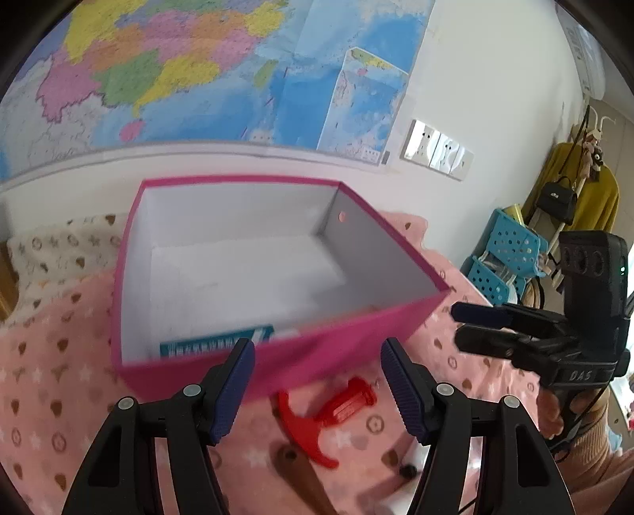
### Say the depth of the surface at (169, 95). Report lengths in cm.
Along the camera's viewing axis, the surface at (169, 95) is 19.5 cm out.

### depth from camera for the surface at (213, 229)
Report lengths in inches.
From the viewpoint of this photo, the surface at (213, 229) is 12.6 in away.

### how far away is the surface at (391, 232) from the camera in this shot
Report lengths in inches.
The surface at (391, 232) is at a depth of 11.6 in.

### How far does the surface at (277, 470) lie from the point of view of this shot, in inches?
The distance between the lens and the surface at (277, 470) is 6.0 in.

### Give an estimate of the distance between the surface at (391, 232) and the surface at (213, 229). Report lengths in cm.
Straight-line distance, the surface at (391, 232) to the surface at (213, 229): 24.2 cm.

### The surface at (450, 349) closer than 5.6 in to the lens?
No

